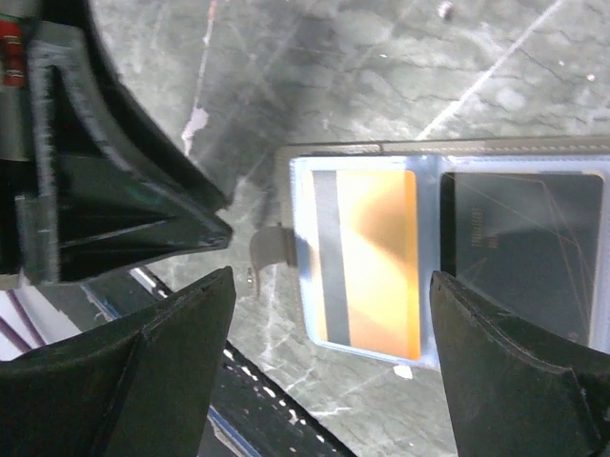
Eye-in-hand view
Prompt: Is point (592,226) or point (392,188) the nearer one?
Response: point (592,226)

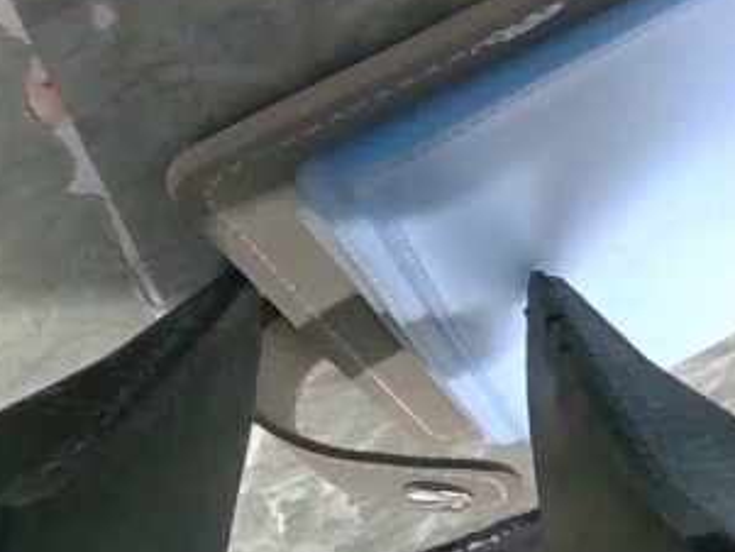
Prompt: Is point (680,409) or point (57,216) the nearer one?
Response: point (680,409)

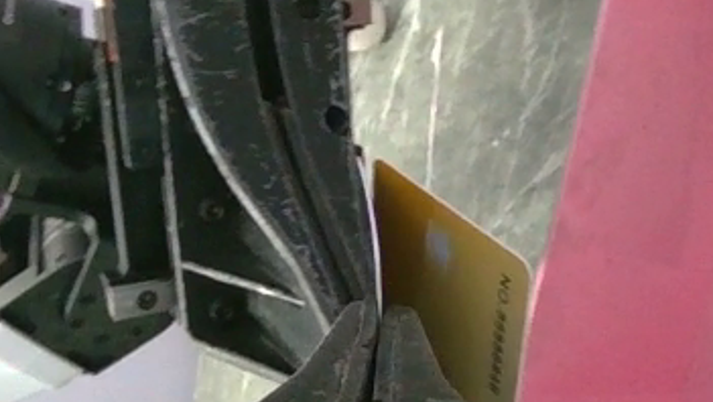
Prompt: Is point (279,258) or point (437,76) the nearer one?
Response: point (279,258)

